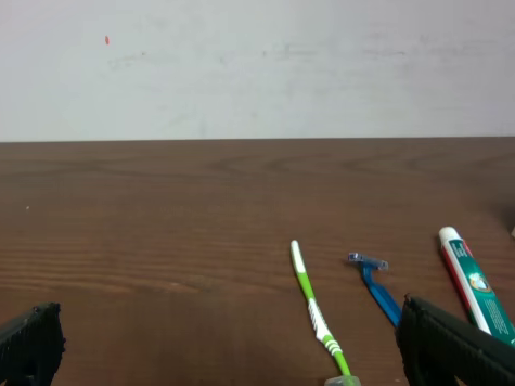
Q: I need to line up with the teal Colgate toothpaste tube. How far sideways? Report lengths in cm. Answer in a sentence.
A: The left/right gap between the gripper fingers and the teal Colgate toothpaste tube measures 20.8 cm right.
Q: In the direction the gripper is pointing, how far off is the teal Colgate toothpaste tube? Report lengths in cm. Answer in a sentence.
A: Along the gripper's pointing direction, the teal Colgate toothpaste tube lies ahead of the fingertips by 13.2 cm.
